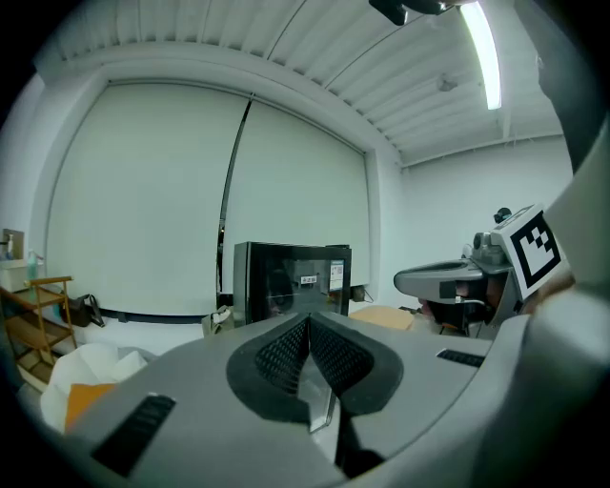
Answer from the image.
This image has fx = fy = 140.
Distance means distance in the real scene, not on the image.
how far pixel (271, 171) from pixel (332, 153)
About 2.8 feet.
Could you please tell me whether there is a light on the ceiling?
Yes, there is a bright light on the ceiling.
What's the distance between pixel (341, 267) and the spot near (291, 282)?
About 0.7 feet.
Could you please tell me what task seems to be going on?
A gripper appears to be holding a slim metallic object in its jaws, though the exact purpose isn't clear.
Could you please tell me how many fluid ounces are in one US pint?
There are 16 US fluid ounces in one US pint.
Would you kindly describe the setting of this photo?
An indoor room with white walls
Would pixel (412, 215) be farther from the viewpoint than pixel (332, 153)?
Yes.
